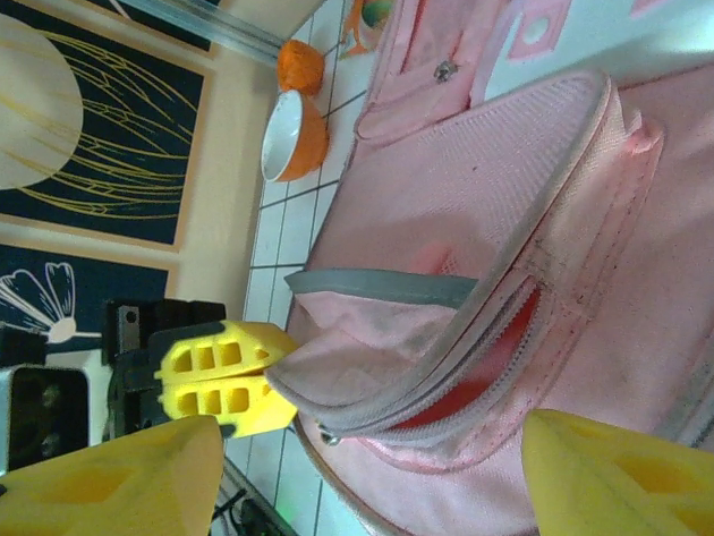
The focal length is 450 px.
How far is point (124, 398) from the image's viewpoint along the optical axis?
0.210 metres

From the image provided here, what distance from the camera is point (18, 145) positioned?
0.648 meters

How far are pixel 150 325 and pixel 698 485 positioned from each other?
0.241 m

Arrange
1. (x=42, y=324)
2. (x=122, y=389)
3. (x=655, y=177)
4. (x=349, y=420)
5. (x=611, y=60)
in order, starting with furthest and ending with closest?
(x=42, y=324)
(x=122, y=389)
(x=611, y=60)
(x=655, y=177)
(x=349, y=420)

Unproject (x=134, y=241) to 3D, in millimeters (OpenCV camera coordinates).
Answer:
(-361, -42, 725)

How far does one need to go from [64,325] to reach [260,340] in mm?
615

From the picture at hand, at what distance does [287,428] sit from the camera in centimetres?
53.8

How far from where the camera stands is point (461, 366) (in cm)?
11.1

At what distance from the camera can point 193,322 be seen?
258 millimetres

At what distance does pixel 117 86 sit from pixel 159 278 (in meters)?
0.315

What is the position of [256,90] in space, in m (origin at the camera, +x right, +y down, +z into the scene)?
(-0.189, -0.335, 0.843)

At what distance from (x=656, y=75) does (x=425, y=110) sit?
13.3 cm

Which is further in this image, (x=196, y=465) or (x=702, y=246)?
(x=702, y=246)

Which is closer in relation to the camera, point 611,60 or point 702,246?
point 702,246

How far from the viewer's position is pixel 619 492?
60mm

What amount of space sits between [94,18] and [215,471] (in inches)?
33.05

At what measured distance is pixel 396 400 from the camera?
0.389ft

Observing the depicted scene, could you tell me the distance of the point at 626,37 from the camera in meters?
0.172

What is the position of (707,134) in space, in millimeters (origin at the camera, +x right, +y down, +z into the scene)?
(113, -43, 143)

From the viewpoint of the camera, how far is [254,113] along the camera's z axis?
83.8cm

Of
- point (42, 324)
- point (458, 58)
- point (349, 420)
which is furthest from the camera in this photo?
point (42, 324)

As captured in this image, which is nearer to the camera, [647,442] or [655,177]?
[647,442]
